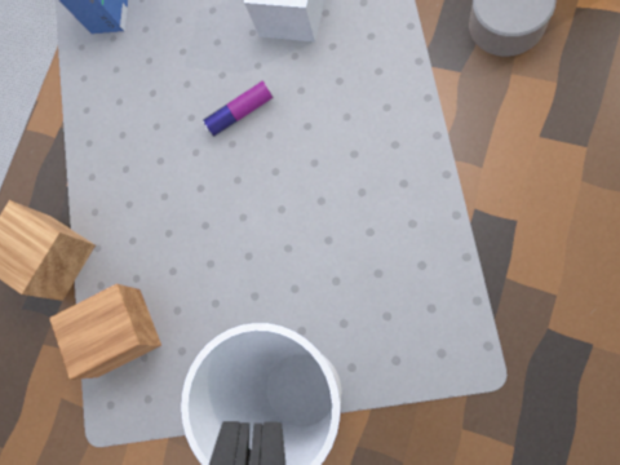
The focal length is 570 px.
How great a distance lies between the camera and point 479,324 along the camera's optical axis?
1.127ft

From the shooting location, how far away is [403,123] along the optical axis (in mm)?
376

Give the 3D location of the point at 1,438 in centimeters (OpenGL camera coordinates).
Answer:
(-21.2, -14.2, -37.5)

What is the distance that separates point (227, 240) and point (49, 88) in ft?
0.64

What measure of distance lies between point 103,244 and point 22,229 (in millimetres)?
56

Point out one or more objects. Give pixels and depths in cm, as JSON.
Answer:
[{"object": "block", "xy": [105, 332], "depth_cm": 34.1}, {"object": "cylinder", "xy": [509, 25], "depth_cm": 35.2}, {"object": "cube", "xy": [34, 252], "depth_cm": 34.9}, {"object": "battery", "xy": [238, 109], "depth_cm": 38.2}, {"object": "cup", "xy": [262, 392], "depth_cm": 34.2}]

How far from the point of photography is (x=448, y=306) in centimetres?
34.8

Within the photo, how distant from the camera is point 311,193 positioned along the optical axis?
37.6cm

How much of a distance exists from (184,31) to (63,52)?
10.0cm

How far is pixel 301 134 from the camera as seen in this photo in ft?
1.27

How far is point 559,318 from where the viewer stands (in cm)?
33.9

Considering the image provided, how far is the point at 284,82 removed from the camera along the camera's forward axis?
1.299 ft

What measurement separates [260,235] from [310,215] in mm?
36

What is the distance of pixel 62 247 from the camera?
1.178 feet

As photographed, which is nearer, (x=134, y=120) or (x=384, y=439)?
(x=384, y=439)

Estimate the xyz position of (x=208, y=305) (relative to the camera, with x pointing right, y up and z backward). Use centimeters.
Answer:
(-6.7, -4.8, -37.1)
